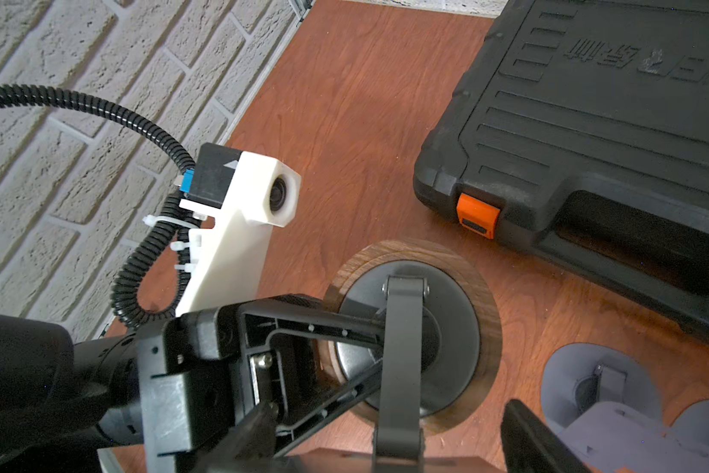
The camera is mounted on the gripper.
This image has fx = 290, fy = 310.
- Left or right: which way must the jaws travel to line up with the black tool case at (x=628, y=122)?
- Easy: right.
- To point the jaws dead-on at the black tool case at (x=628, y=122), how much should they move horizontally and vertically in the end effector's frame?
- To center the black tool case at (x=628, y=122) on the tool axis, the gripper moves 7.0 inches to the right and 2.9 inches up.
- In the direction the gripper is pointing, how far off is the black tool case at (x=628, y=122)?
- The black tool case at (x=628, y=122) is 6.9 inches ahead.
